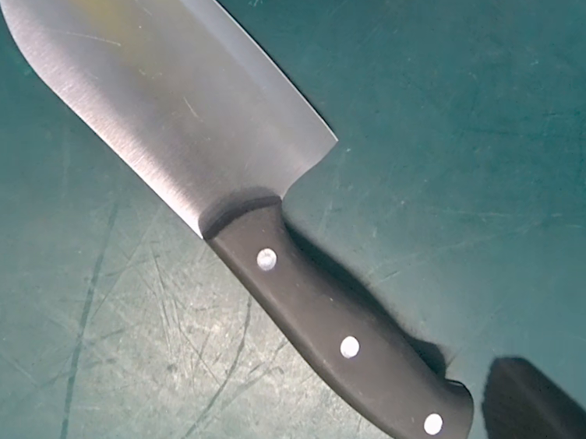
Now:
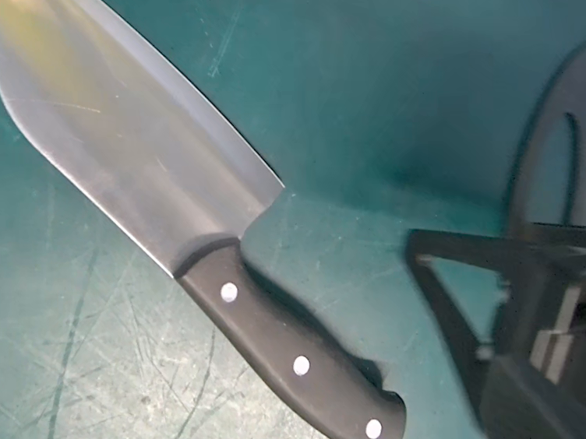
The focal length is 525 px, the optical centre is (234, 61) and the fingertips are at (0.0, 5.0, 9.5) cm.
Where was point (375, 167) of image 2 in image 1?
[452, 121]
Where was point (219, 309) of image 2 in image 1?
[255, 278]
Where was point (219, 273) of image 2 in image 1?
[255, 237]
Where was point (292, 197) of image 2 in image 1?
[347, 152]
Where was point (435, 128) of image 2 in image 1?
[530, 76]
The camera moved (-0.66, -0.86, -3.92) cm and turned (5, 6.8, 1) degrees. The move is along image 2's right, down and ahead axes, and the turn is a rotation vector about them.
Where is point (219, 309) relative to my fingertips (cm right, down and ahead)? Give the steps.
Same point in image 1: (255, 278)
Lens distortion: small, but non-square pixels can throw off triangulation
Depth by eye ~ 22.8 cm
Right of the camera ~ -0.6 cm
Down from the camera ~ 10.1 cm
From the fingertips = (right, down, depth) - fingertips = (-0.6, 10.1, 22.8) - (0.0, 5.0, 9.5) = (-0.6, 5.1, 13.3) cm
Between the fingers? no
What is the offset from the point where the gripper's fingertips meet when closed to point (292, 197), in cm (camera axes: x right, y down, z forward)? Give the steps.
Same point in image 1: (347, 152)
Lens distortion: small
Without the rotation = (347, 152) rotated by (-5, -6.8, -1) degrees = (287, 196)
Disparity in x = 287 - 292 = -5 px, too small to triangulate
Depth by eye ~ 24.9 cm
Right of the camera ~ 2.8 cm
Down from the camera ~ 6.0 cm
From the fingertips = (right, down, depth) - fingertips = (2.8, 6.0, 24.9) - (0.0, 5.0, 9.5) = (2.8, 1.0, 15.4) cm
Between the fingers? no
